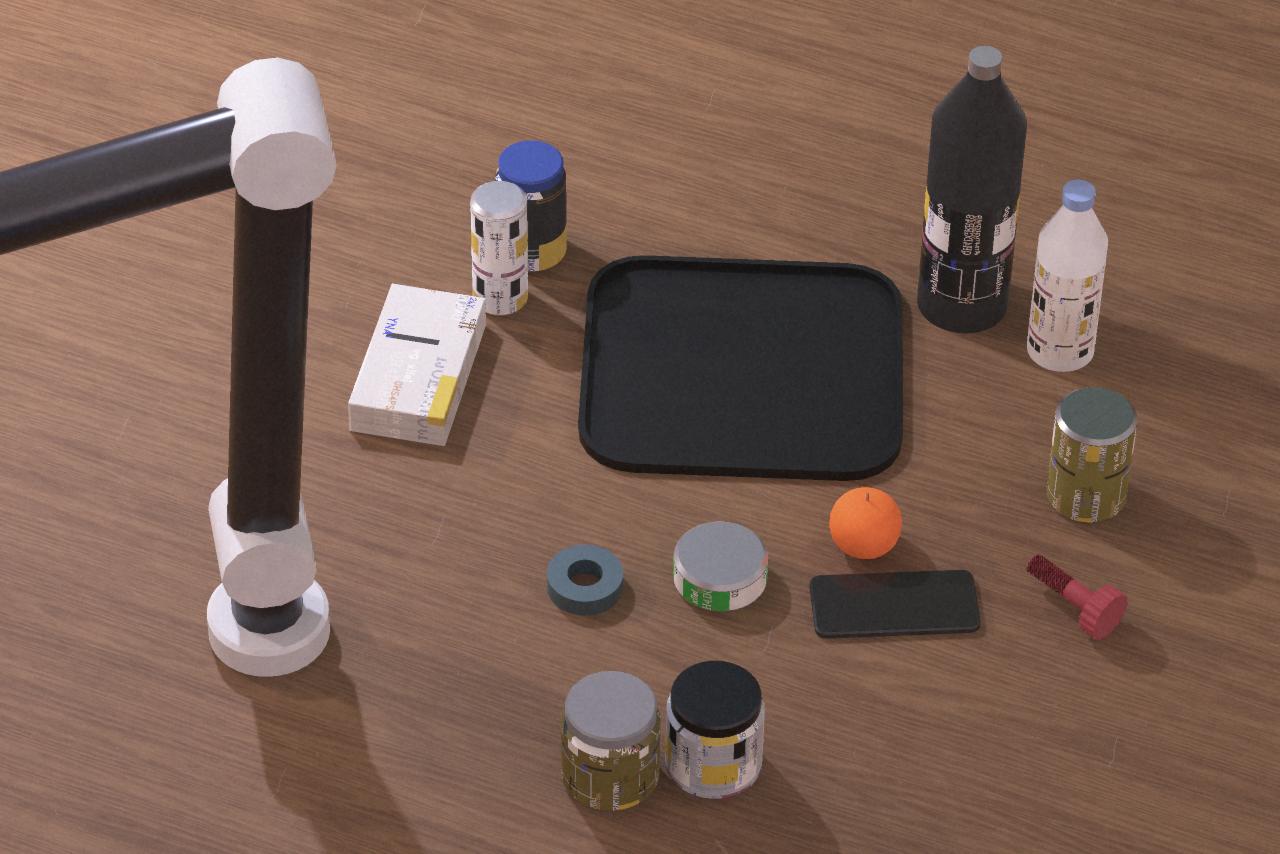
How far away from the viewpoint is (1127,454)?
377.4 cm

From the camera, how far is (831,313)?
157.80 inches

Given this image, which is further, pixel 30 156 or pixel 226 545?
pixel 30 156

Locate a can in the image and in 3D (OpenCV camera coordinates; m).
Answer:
(499, 246), at (-0.132, -0.170, 3.934)

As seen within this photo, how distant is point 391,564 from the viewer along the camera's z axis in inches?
148.79

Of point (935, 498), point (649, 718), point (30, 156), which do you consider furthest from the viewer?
point (30, 156)

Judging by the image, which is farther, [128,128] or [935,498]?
[128,128]

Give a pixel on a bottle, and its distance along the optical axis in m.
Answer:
(972, 200), 3.872 m

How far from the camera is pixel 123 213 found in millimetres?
3290

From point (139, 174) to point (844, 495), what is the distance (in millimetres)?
809

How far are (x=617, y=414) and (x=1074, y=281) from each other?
44.3cm

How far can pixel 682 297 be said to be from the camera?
13.192ft

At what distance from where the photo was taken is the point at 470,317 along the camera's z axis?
3949 millimetres

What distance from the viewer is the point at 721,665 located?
357.4 cm

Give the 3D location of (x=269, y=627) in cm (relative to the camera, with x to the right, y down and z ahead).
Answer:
(-32.5, 17.6, 366.7)

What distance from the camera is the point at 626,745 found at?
352.3 centimetres

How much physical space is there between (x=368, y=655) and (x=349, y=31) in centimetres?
85.0

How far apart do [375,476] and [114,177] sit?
2.142 feet

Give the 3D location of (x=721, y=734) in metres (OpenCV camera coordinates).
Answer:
(0.069, 0.260, 3.531)
